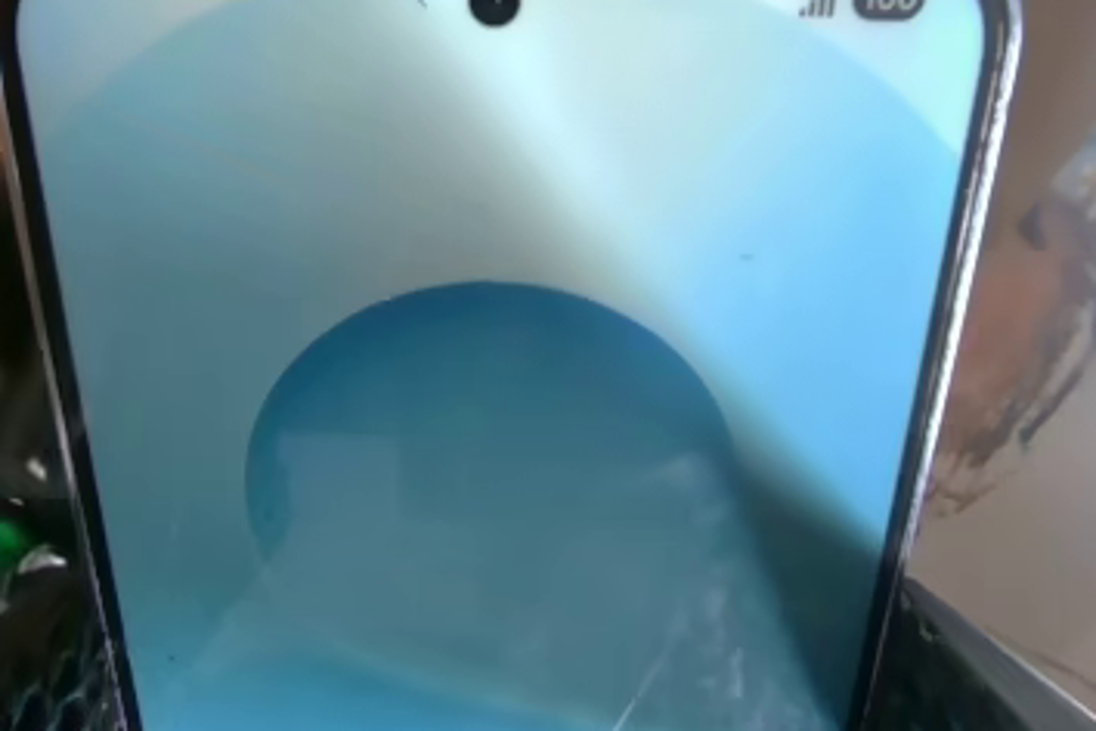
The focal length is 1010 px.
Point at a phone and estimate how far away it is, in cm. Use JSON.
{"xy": [500, 190], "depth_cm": 7.6}
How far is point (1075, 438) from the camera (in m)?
2.430
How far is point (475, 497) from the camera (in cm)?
8.7
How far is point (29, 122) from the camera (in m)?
0.075
